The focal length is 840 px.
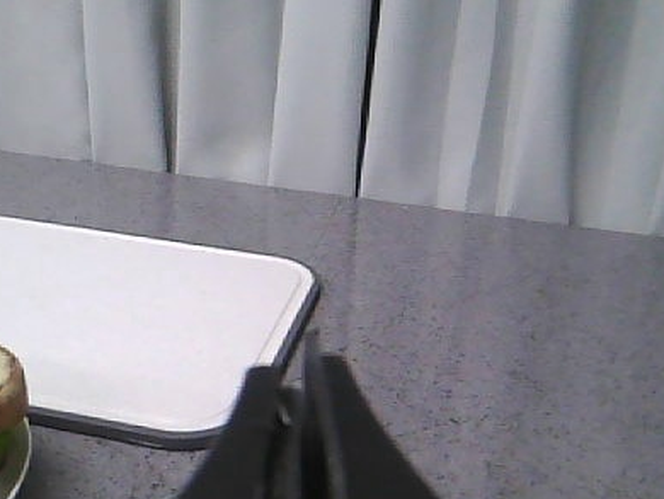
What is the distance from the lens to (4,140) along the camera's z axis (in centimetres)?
87.4

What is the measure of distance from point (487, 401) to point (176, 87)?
47.9cm

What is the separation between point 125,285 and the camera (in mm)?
593

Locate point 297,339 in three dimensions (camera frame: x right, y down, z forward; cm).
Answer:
(-2.3, 5.9, 55.1)

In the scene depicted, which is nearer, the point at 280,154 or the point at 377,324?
the point at 377,324

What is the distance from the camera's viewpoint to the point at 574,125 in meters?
0.77

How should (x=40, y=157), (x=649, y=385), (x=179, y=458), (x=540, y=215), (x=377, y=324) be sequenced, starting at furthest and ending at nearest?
(x=40, y=157), (x=540, y=215), (x=377, y=324), (x=649, y=385), (x=179, y=458)

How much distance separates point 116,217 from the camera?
0.73 metres

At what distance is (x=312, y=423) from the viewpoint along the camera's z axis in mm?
96

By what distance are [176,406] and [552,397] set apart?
224mm

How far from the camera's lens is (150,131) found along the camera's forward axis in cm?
83.9

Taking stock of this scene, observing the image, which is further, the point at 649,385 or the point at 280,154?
the point at 280,154

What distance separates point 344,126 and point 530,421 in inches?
15.36

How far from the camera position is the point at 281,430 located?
0.09m

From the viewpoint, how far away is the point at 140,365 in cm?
49.7

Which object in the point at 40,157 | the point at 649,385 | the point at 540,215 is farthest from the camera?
the point at 40,157

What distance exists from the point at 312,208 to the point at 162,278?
0.708 ft

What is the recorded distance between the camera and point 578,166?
31.11 inches

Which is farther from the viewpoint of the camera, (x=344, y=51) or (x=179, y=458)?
(x=344, y=51)

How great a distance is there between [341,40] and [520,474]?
0.45 m

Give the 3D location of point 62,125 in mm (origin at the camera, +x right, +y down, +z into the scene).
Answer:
(-281, -129, 855)

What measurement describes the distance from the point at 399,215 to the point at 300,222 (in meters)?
0.10

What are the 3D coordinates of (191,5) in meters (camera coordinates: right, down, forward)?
(-0.133, -0.231, 0.778)
